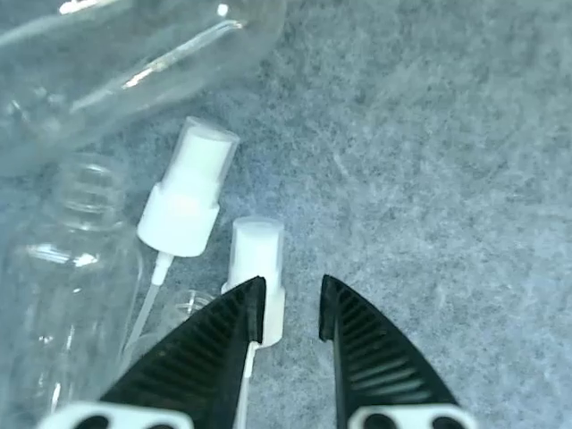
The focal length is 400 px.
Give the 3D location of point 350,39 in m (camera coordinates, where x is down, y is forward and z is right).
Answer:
(-0.059, 0.136, 0.018)

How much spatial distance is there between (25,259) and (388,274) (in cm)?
14.1

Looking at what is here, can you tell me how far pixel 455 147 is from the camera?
14.2cm

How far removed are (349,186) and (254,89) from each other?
0.048m

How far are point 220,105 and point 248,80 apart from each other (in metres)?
0.013

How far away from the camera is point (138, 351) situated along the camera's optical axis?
0.540ft

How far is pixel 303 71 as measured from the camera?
139 mm

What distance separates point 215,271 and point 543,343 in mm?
130

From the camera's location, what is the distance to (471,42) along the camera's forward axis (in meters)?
0.135

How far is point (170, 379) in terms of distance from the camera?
84 mm

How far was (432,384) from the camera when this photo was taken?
3.31 inches

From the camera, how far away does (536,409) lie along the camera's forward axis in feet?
0.536

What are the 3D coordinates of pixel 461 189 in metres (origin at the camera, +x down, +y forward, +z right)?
(-0.009, 0.145, 0.059)

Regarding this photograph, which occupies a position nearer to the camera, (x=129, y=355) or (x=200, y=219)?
(x=200, y=219)

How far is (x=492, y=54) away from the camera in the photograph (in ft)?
0.445

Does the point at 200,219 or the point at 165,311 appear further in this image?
the point at 165,311

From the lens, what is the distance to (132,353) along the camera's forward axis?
0.541ft

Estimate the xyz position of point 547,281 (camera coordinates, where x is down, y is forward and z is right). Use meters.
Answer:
(0.025, 0.151, 0.094)

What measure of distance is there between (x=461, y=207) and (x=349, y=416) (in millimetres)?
95

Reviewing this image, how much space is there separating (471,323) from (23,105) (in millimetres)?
185

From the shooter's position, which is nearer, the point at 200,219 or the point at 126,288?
the point at 200,219
